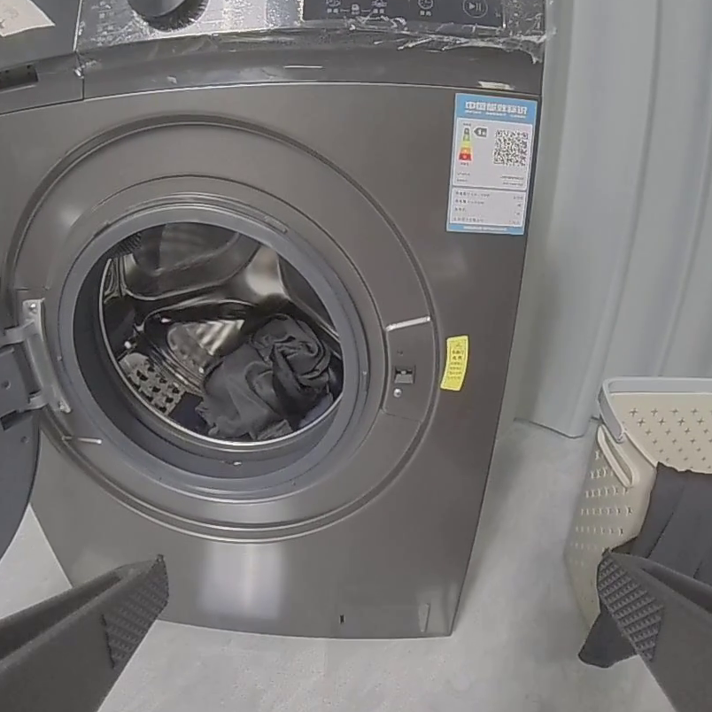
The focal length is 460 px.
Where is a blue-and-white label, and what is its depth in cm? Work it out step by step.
Position in the image: (490, 128)
Opposite edges: (484, 232), (498, 96)
Apparent span = √((498 - 484)² + (232 - 96)²) = 137 px
Physical span ≈ 11.0 cm
Distance from the camera = focal length × physical span / apparent span = 460 × 11.0 / 137 = 36.9 cm
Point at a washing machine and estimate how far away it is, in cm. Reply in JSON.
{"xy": [206, 313], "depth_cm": 72.8}
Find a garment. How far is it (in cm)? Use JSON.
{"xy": [265, 383], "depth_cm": 58.3}
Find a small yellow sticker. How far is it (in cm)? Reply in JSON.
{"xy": [460, 341], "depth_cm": 41.0}
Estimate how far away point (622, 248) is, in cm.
89.2
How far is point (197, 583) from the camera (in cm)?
55.3
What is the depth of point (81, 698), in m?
0.060
